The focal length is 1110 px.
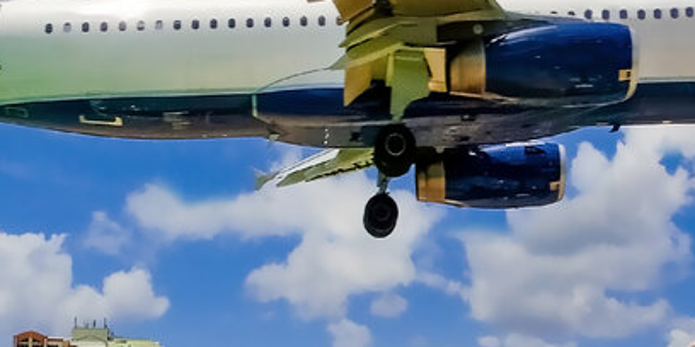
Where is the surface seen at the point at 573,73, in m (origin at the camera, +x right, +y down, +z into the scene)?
(3.38, -1.49, 16.66)

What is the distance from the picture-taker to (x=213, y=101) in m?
20.2

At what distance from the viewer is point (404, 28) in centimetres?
1766

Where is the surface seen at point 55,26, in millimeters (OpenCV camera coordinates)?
(-5396, -2718, 20576)

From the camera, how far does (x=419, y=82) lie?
18184 millimetres

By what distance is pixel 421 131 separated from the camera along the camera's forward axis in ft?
65.2

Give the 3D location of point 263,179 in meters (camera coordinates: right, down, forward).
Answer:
(-2.08, 0.15, 27.38)

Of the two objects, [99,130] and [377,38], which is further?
[99,130]

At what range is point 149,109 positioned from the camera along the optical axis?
804 inches

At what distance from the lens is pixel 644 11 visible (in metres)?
19.9

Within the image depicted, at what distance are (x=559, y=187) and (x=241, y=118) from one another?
6239mm

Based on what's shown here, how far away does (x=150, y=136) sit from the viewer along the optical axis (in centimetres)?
2140

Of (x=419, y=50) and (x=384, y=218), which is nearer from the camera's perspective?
(x=419, y=50)

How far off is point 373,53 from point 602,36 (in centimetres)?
365

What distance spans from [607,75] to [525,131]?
10.3 feet

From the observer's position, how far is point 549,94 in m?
16.8

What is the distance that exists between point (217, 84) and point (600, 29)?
7.03 meters

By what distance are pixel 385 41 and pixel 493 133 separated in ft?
10.0

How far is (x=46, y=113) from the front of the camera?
20.8 m

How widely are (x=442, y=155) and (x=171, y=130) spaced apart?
203 inches

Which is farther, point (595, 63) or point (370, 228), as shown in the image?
point (370, 228)
